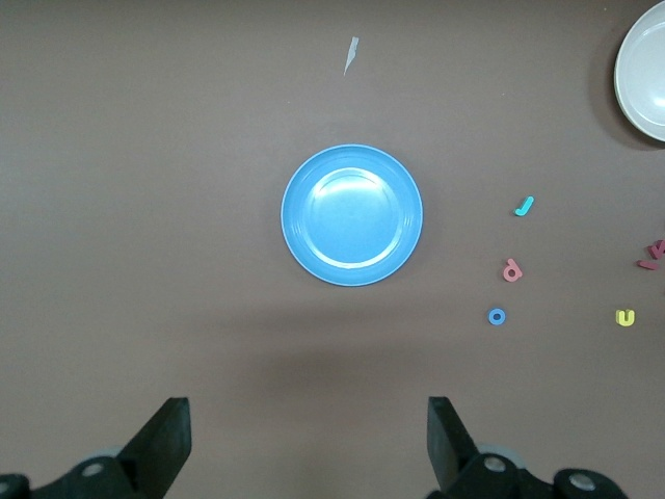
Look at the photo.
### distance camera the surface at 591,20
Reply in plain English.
Its depth is about 56.4 cm.

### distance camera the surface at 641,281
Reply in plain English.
Its depth is about 60.2 cm.

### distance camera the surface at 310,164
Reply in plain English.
Its depth is about 56.1 cm.

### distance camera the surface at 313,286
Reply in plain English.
Its depth is about 59.8 cm.

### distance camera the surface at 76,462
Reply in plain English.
Its depth is about 62.1 cm.

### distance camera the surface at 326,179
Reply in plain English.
Its depth is about 57.7 cm.

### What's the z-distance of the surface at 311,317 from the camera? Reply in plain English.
The camera is 60.2 cm from the surface at 311,317.

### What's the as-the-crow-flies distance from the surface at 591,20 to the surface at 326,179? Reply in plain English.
43.6 cm or so.

